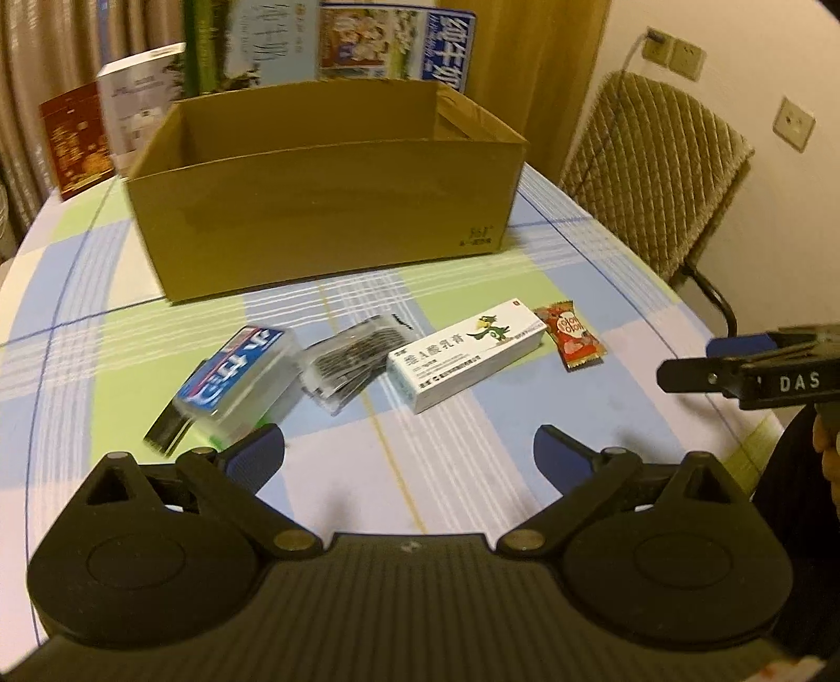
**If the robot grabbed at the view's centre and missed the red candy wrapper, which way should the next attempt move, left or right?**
Right

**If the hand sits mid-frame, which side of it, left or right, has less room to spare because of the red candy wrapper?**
Right

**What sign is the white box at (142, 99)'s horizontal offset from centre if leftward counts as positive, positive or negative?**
Positive

